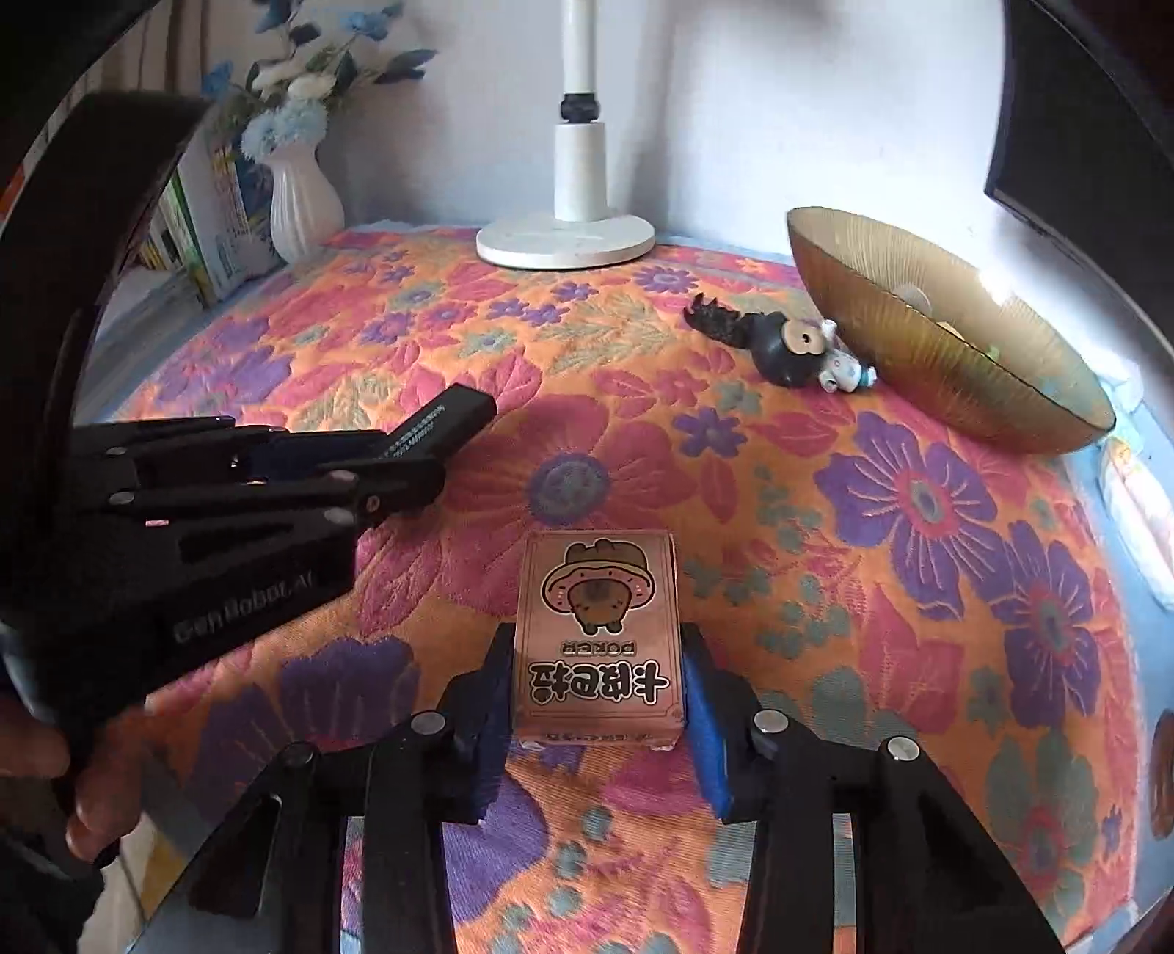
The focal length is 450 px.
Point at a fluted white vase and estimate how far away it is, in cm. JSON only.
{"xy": [307, 207], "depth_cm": 34.0}
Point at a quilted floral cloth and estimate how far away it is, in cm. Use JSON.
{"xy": [890, 574], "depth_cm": 14.3}
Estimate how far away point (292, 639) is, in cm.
12.4
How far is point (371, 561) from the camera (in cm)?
14.7
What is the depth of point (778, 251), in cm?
38.4
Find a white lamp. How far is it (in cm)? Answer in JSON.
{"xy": [585, 233], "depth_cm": 32.7}
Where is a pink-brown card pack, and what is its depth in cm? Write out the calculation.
Pixel: (596, 641)
Edge pixels: (515, 638), (679, 638)
Size in pixels = 679 − 515 = 164 px
Real size ≈ 3.9 cm
Depth = focal length × real size ÷ size in pixels = 450 × 3.9 ÷ 164 = 10.7 cm
